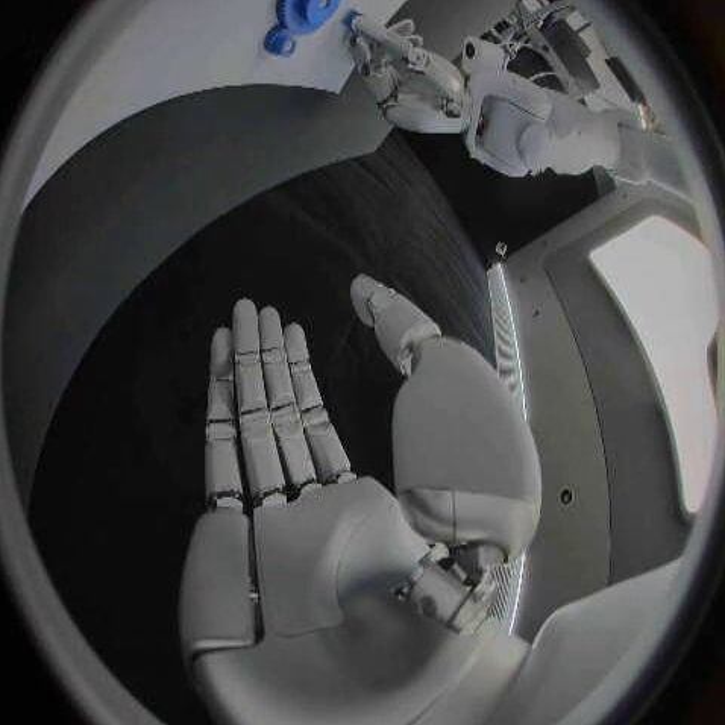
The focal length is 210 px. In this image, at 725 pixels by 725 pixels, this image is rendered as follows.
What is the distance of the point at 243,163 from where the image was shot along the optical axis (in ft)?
0.59

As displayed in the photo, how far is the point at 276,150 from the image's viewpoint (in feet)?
0.70

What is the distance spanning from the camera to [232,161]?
161mm

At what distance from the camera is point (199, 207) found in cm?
16.5
